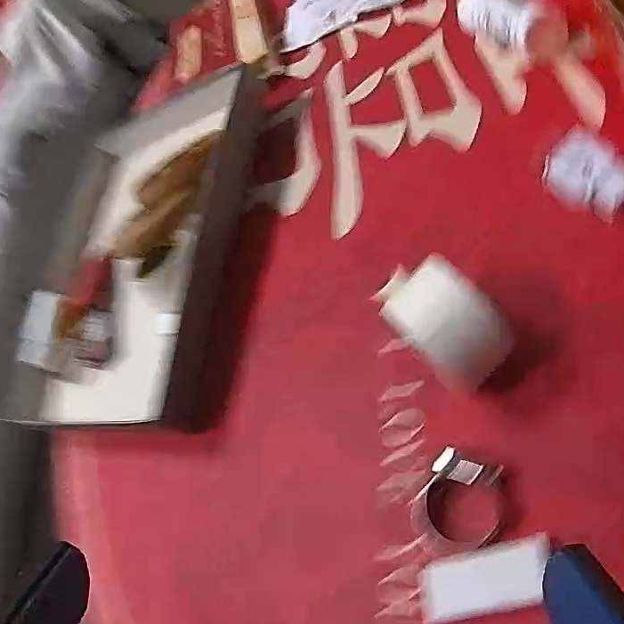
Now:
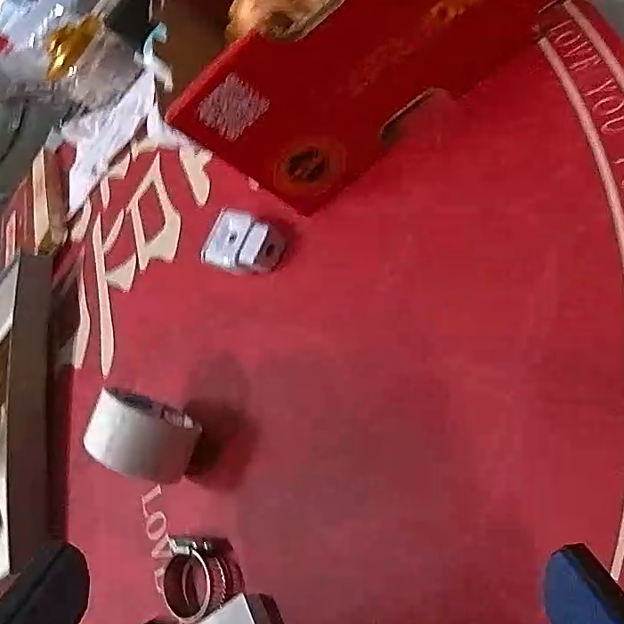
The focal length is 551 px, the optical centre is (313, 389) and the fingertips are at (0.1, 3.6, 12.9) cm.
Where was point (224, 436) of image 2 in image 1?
[528, 362]
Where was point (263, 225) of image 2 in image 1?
out of view
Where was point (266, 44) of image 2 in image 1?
out of view
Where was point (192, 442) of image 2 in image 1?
[504, 354]
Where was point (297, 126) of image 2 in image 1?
out of view
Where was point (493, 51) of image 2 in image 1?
out of view
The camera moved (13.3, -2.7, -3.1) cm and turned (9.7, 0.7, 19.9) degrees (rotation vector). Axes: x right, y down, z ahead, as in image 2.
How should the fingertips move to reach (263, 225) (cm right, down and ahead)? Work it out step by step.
In image 1: out of view, so can't triangulate
Depth by eye ≈ 26.3 cm
Right of the camera ≈ -2.5 cm
Down from the camera ≈ -8.1 cm
Offset = (right, down, depth) - fingertips = (-2.5, -8.1, 26.3) - (0.1, 3.6, 12.9) = (-2.6, -11.7, 13.4) cm
Would the fingertips close on that exact spot? no
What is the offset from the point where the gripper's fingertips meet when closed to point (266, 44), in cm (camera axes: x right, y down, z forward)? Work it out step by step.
In image 1: out of view, so can't triangulate
Depth by eye ≈ 18.0 cm
Right of the camera ≈ -1.8 cm
Down from the camera ≈ -13.2 cm
Offset = (right, down, depth) - fingertips = (-1.8, -13.2, 18.0) - (0.1, 3.6, 12.9) = (-1.9, -16.8, 5.1) cm
Would the fingertips close on that exact spot? no
